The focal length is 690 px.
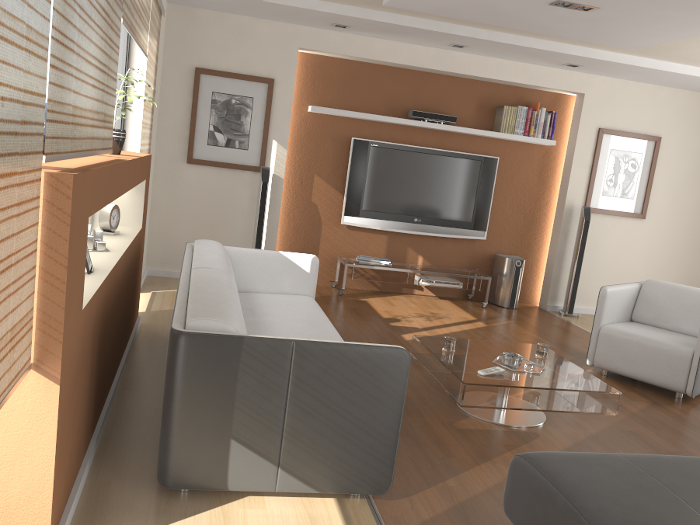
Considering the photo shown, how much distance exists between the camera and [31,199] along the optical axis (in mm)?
1792

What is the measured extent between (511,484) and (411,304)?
426 centimetres

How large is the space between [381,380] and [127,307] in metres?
1.91

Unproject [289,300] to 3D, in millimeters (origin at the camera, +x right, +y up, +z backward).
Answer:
(-397, -252, -4499)

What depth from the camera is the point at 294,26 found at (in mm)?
6478

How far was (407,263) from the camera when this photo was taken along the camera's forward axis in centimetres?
724

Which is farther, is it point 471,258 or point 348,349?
point 471,258

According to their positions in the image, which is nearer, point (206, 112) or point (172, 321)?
point (172, 321)

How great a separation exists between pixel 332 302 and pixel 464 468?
3.39 metres

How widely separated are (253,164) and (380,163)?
4.28ft

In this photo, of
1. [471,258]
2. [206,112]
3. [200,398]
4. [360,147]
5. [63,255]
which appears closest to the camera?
[63,255]

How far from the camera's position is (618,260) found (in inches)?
299

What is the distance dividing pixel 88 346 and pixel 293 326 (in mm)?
1480

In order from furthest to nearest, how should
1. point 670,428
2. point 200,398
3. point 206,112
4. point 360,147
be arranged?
1. point 360,147
2. point 206,112
3. point 670,428
4. point 200,398

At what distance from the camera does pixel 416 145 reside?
717cm

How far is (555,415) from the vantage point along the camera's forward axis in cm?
412

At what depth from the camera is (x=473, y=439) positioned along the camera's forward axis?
3558 millimetres

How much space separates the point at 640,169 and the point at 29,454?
6969mm

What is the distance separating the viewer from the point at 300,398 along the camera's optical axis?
2.58 metres

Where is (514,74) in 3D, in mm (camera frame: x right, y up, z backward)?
(1660, 1892, -6999)

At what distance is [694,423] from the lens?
4.31 m

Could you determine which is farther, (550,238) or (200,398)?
(550,238)

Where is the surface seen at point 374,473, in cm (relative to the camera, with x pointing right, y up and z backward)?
(10, -83, -270)
